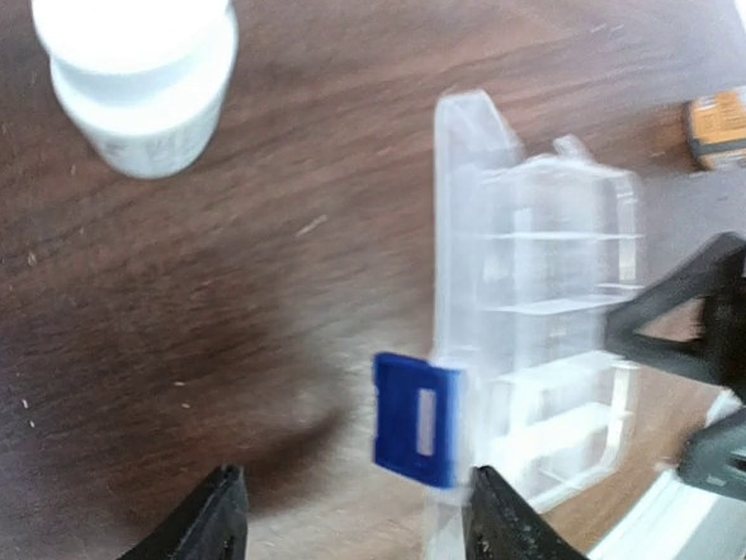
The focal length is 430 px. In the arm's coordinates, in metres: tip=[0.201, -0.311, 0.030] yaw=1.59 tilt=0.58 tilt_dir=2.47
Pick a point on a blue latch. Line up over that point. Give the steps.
Blue latch: at (418, 394)
Going straight down, the gripper lands at: (321, 449)
Error right in the picture ≈ 0.012 m
Error up in the picture ≈ 0.025 m
Picture right, in the arm's axes = (cos(yaw), sin(yaw)) = (cos(1.59), sin(1.59)) = (-0.019, 1.000)
Picture up, in the arm's axes = (-sin(yaw), cos(yaw)) = (-1.000, -0.019)
Move = error right × picture right + error up × picture up = 0.012 × (-0.019, 1.000) + 0.025 × (-1.000, -0.019) = (-0.025, 0.012) m
Target = tip + move = (0.201, -0.311) + (-0.025, 0.012) = (0.176, -0.299) m
Distance to move = √((-0.025)² + 0.012²) = 0.028 m
Already lined up (within 0.02 m)? 0.028 ≥ 0.02, so no
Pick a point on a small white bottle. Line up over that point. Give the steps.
Small white bottle: at (138, 29)
Going straight down, the gripper lands at: (321, 449)
Error right in the picture ≈ -0.044 m
Error up in the picture ≈ 0.082 m
Picture right, in the arm's axes = (cos(yaw), sin(yaw)) = (cos(1.59), sin(1.59)) = (-0.019, 1.000)
Picture up, in the arm's axes = (-sin(yaw), cos(yaw)) = (-1.000, -0.019)
Move = error right × picture right + error up × picture up = -0.044 × (-0.019, 1.000) + 0.082 × (-1.000, -0.019) = (-0.081, -0.046) m
Target = tip + move = (0.201, -0.311) + (-0.081, -0.046) = (0.120, -0.357) m
Distance to move = √((-0.081)² + (-0.046)²) = 0.093 m
Already lined up (within 0.02 m)? 0.093 ≥ 0.02, so no
